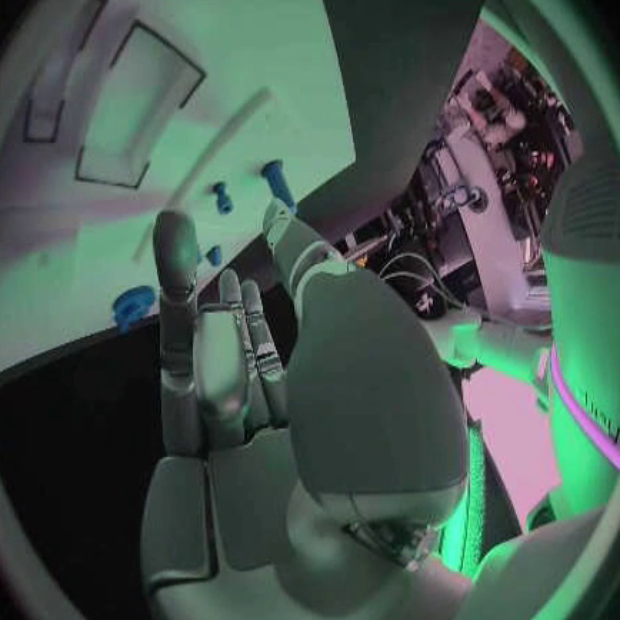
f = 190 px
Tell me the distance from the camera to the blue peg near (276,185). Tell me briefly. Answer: Approximately 149 mm.
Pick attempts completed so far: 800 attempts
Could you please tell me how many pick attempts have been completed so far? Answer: So far, 800 attempts have been completed.
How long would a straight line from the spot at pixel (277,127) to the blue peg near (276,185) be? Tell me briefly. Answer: Somewhere around 39 mm.
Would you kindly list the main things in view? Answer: Robotic hand, blue objects, pale surface, cables, cluttered equipment
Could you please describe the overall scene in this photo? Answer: A grey robotic hand with jointed fingers reaches toward a pale surface that holds several blue objects and has dark outlines marked on it. Green light tints much of the view, and a cluttered area with cables and equipment is visible at the upper right. The image is framed by a dark, rounded edge like that of a wide-angle lens.
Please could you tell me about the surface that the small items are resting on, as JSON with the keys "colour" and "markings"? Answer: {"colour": "pale, tinted green", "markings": "dark rectangular outlines"}
